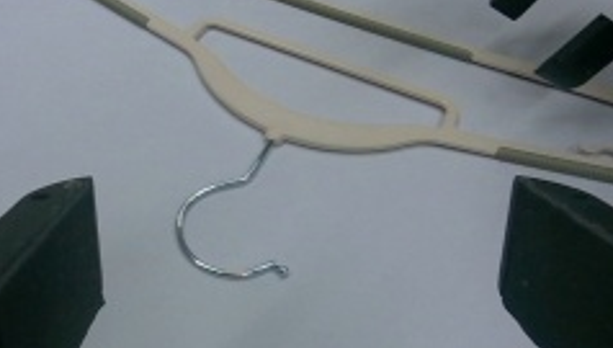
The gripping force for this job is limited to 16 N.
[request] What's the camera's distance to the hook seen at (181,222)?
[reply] 0.231 meters
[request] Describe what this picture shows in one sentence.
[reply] A beige clothes hanger with a silver metal hook lies on a plain pale surface, with dark gripper fingers at the edges of the view.
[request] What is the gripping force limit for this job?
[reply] The gripping force limit is 16 N.
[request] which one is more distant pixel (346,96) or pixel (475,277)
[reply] pixel (346,96)
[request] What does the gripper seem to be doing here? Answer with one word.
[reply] Grasping
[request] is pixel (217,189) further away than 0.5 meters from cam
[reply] no
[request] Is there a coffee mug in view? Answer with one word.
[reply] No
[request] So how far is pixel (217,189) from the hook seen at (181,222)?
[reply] 0.025 meters
